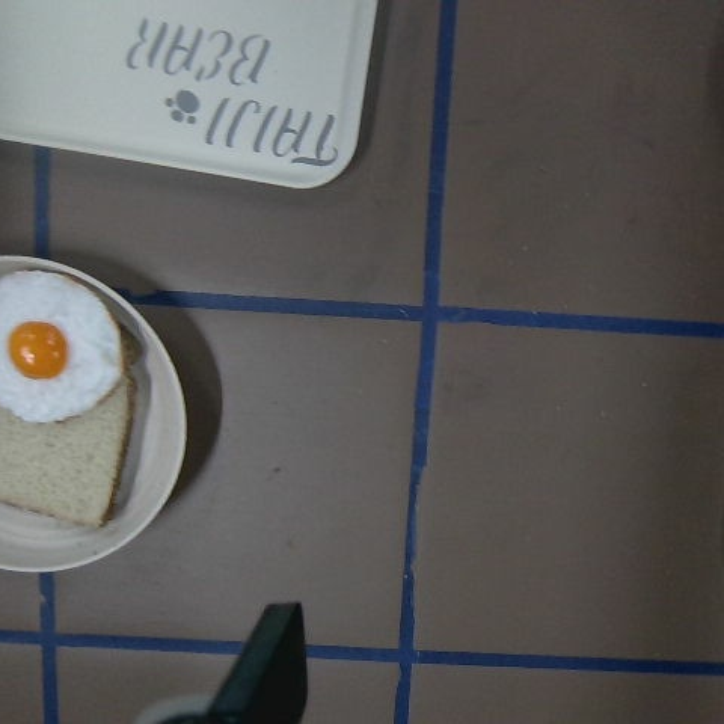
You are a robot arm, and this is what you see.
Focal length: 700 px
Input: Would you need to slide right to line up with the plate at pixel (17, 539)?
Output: nope
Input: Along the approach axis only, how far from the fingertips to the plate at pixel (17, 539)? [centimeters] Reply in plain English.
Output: In the pointing direction, the distance still to close between the jaws and the plate at pixel (17, 539) is 28.4 cm.
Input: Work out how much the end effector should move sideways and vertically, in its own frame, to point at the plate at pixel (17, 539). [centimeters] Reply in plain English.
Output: Aligning the claw with the plate at pixel (17, 539) in the end effector's frame takes 30.1 cm left and 8.9 cm down.
